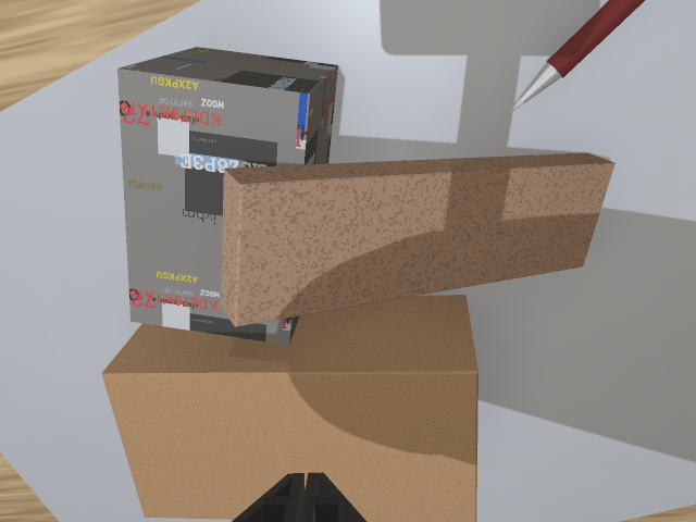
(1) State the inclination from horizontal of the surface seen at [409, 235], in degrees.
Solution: About 34°
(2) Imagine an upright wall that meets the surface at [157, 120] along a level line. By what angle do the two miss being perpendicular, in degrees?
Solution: About 0°
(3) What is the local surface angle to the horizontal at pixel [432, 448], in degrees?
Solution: About 0°
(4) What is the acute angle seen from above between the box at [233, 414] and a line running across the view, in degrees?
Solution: About 5°
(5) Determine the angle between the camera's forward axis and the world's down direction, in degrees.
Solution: About 25°
